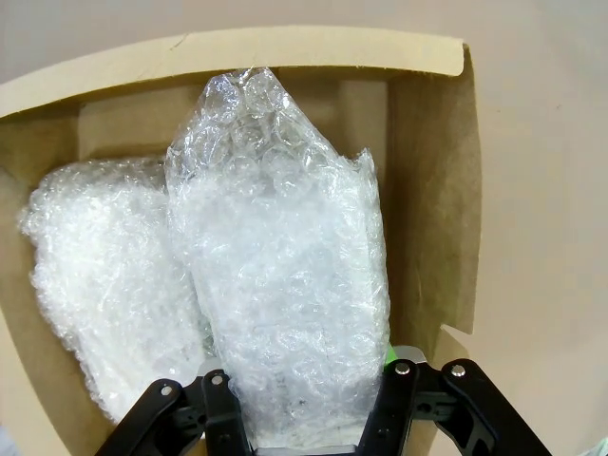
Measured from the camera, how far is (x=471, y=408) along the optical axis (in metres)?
0.084

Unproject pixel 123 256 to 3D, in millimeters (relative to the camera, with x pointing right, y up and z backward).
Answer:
(-72, -9, -123)

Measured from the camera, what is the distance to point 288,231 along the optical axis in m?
0.090

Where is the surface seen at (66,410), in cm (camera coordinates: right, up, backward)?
(-12.5, -9.2, -13.0)

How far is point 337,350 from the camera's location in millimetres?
98

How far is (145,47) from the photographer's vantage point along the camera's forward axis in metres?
0.081

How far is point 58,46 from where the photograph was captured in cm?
15.4

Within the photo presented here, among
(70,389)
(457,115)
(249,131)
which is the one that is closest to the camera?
(249,131)

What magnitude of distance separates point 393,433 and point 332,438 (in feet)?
0.109

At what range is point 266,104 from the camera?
0.085 metres

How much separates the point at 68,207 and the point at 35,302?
0.173ft

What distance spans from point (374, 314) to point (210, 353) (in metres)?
0.085

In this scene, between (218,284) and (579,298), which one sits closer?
(218,284)

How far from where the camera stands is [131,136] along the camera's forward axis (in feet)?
0.551

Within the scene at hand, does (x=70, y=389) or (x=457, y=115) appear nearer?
(x=457, y=115)

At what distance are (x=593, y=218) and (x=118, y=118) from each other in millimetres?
337

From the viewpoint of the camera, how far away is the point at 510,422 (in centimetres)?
7.3

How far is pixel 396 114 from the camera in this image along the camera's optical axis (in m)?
0.170

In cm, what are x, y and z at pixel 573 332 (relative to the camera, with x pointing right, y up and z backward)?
(23.6, -8.8, -23.3)

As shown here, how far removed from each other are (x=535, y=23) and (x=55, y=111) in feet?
0.979

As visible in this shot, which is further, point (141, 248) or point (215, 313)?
point (141, 248)

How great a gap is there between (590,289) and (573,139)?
131 millimetres

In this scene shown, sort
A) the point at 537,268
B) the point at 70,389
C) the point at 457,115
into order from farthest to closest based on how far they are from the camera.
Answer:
1. the point at 537,268
2. the point at 70,389
3. the point at 457,115
